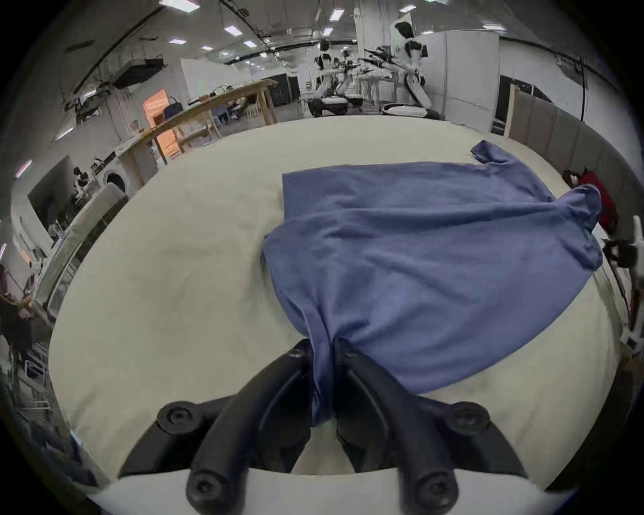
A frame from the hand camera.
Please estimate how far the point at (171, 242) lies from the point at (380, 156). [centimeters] 39.9 cm
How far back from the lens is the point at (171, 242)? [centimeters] 23.3 cm
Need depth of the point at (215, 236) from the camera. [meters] 0.222 m
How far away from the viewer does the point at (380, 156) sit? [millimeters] 330 mm
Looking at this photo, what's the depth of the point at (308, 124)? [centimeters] 61.5 cm
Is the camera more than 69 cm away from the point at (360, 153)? nope
